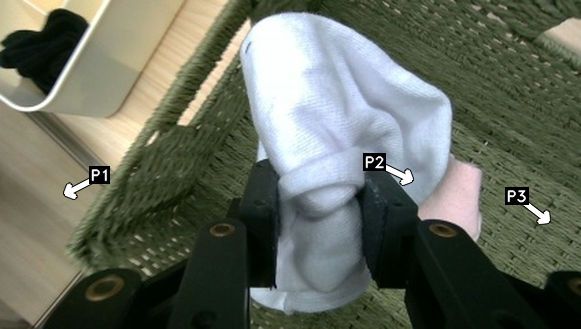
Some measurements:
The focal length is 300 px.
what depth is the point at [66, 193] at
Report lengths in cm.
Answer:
29.2 cm
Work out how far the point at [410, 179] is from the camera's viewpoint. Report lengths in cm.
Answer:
12.9 cm
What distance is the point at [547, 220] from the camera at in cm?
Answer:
23.9 cm
